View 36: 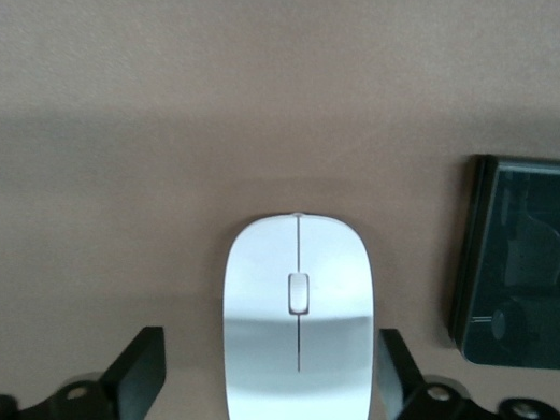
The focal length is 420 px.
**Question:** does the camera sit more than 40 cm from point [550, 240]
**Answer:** no

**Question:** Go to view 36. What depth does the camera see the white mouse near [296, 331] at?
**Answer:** 15.3 cm

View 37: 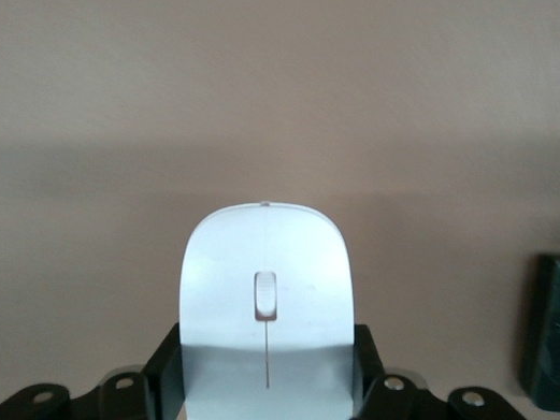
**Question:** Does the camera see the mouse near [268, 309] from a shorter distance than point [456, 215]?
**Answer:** yes

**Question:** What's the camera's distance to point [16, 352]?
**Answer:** 25.7 cm

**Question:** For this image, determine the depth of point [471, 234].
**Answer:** 21.3 cm

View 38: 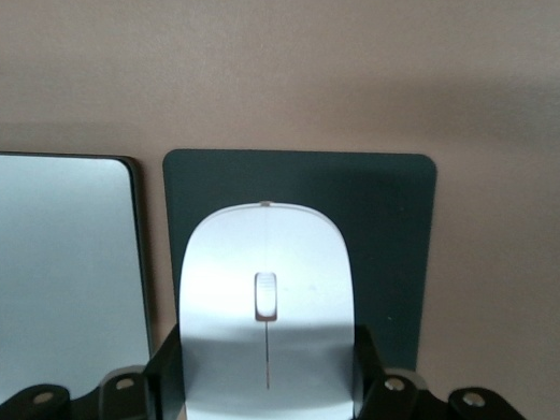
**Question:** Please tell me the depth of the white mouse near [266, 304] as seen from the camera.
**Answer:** 13.1 cm

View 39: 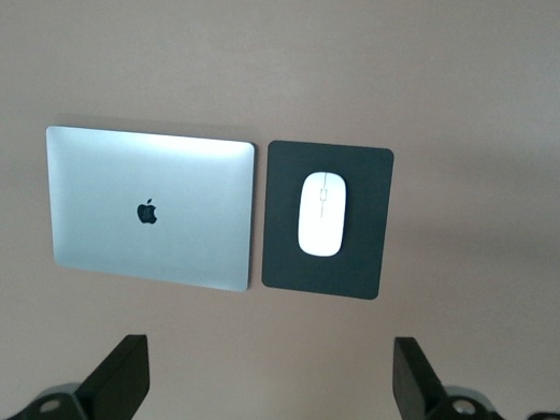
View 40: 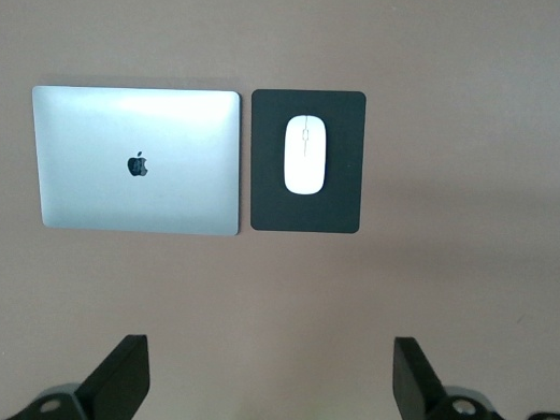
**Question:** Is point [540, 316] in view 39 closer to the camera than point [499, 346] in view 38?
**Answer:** no

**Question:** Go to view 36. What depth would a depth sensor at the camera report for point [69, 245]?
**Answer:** 17.1 cm

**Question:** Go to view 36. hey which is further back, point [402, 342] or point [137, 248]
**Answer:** point [137, 248]

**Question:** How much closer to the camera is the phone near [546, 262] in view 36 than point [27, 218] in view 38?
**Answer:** 11.8 cm

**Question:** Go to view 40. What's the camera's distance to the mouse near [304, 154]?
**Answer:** 59.5 cm

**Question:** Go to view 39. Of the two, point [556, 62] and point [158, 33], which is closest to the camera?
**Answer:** point [556, 62]

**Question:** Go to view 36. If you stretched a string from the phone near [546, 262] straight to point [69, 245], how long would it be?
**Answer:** 18.6 cm

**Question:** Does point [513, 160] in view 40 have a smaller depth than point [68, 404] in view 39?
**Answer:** no

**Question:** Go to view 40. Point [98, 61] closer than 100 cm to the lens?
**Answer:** yes

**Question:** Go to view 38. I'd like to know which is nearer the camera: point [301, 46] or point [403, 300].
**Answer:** point [301, 46]

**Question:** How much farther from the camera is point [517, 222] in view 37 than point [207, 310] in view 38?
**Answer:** 7.6 cm

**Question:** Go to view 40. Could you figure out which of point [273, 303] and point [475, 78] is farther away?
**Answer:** point [273, 303]

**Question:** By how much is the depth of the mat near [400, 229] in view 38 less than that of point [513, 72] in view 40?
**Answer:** 31.7 cm

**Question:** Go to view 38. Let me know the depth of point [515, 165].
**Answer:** 23.1 cm

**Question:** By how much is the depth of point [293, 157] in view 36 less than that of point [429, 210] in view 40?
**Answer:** 45.5 cm

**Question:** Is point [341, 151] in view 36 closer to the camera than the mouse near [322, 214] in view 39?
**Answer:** yes

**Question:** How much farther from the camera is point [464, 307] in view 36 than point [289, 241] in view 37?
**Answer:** 2.8 cm

